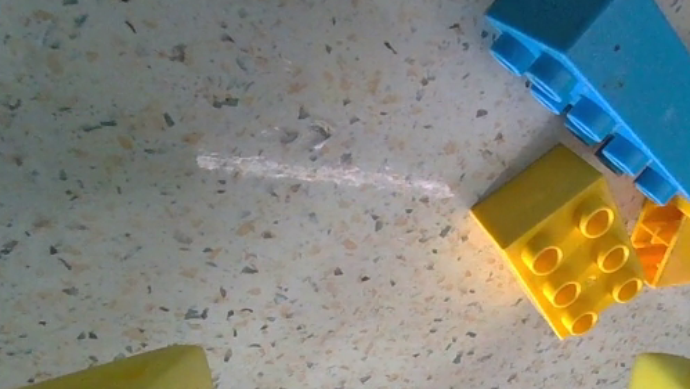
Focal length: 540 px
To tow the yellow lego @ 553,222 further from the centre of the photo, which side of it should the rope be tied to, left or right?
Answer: right
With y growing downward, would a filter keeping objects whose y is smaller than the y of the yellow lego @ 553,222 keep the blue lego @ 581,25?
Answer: yes
